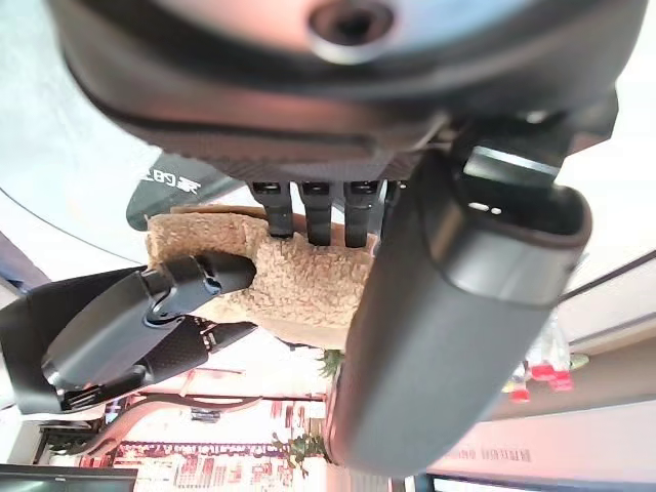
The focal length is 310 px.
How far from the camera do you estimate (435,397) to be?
7.4 cm

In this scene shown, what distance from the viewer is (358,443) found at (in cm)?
9.1

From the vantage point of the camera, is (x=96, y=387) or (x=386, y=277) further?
(x=96, y=387)

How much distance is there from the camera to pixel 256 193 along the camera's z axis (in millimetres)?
125

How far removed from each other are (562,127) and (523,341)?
4.0cm

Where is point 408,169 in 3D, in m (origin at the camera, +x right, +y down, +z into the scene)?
(0.016, -0.023, 0.079)

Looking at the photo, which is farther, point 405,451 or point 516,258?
point 405,451

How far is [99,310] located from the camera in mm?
169

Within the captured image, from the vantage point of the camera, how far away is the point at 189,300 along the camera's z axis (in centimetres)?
18.1

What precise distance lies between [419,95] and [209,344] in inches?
10.29

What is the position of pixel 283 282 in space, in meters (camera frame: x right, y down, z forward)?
(-0.041, 0.015, 0.209)

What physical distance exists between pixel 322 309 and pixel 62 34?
17.8 cm

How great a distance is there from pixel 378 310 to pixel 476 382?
1.05 inches

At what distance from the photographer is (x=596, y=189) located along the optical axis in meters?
0.454

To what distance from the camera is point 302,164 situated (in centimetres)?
7.4

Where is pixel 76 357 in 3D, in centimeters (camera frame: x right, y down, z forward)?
(-14.8, 5.3, 17.0)

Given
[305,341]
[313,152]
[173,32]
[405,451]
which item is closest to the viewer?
[173,32]

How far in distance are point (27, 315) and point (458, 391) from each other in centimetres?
26.1

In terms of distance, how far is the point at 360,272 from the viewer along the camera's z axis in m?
0.203

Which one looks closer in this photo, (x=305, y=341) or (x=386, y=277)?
(x=386, y=277)

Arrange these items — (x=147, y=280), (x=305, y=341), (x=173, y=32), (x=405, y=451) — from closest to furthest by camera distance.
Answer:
(x=173, y=32) → (x=405, y=451) → (x=147, y=280) → (x=305, y=341)

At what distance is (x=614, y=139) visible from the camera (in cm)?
41.1

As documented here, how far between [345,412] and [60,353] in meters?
0.179
